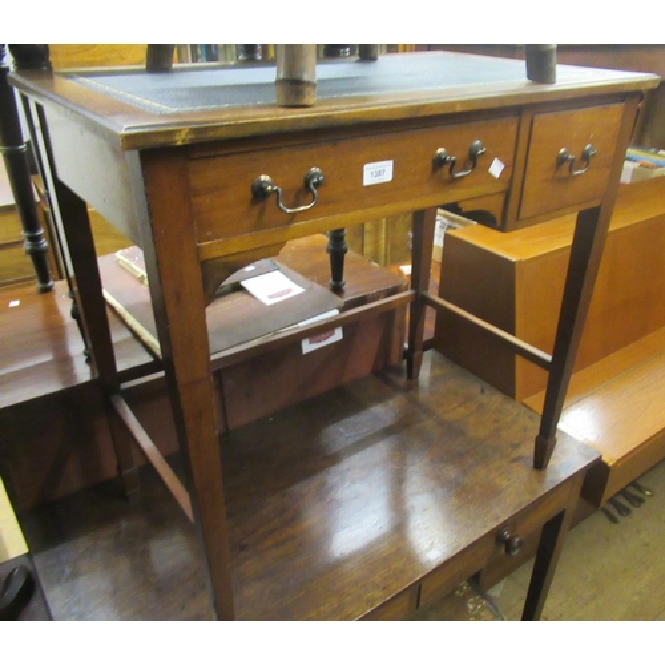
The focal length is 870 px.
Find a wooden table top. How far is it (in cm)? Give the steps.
Pixel: (335, 95)
Edge pixels: (21, 89), (655, 79)
Span in pixels = sqrt((655 - 21)^2 + (89 - 79)^2) = 634 px
Actual span: about 85.9 cm
Distance = focal length * actual span / span in pixels = 870 * 85.9 / 634 = 117.9 cm
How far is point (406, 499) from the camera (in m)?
1.63
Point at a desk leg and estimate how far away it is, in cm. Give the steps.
Pixel: (184, 349)
Edge pixels: (152, 153), (224, 616)
Span in pixels = sqrt((224 - 152)^2 + (616 - 153)^2) = 469 px
Actual span: about 58.5 cm
Distance = focal length * actual span / span in pixels = 870 * 58.5 / 469 = 108.5 cm
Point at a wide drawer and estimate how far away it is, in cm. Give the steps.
Pixel: (349, 176)
Edge pixels: (192, 200), (514, 152)
Span in pixels = sqrt((514 - 192)^2 + (200 - 152)^2) = 326 px
Actual span: about 42.8 cm
Distance = focal length * actual span / span in pixels = 870 * 42.8 / 326 = 114.2 cm
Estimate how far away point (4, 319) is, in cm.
172.9
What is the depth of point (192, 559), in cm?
150.2
